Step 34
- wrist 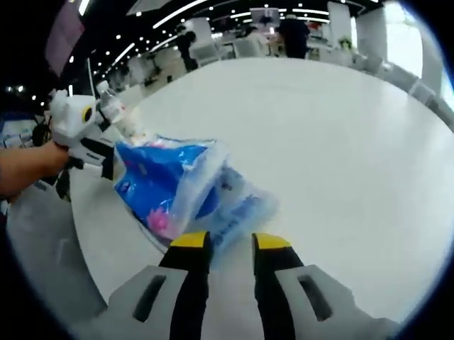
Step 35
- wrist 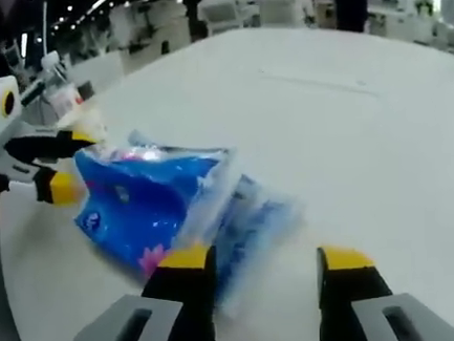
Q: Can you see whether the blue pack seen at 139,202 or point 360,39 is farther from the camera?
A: Farther: point 360,39
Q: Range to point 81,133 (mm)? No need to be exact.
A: I'd estimate 234 millimetres.
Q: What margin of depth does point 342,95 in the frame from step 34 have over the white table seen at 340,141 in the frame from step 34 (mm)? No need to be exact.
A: Point 342,95 in the frame from step 34 is 102 millimetres farther back.
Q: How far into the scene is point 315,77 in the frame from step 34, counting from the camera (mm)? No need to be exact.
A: Depth: 390 millimetres.
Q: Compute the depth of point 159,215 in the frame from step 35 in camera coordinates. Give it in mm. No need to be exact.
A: About 152 millimetres from the camera.
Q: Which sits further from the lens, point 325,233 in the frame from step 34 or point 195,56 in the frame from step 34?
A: The farther one is point 195,56 in the frame from step 34.
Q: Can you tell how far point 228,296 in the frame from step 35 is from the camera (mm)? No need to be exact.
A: Depth: 118 millimetres.
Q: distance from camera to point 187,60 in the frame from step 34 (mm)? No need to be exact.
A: That's 2734 millimetres.
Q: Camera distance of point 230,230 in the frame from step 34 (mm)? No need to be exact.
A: The camera is 132 millimetres from point 230,230 in the frame from step 34.
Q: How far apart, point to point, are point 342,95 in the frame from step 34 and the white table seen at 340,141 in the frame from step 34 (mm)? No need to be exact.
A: 229 millimetres or so.
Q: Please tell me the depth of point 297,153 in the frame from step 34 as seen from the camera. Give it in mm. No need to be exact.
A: The depth is 184 millimetres.
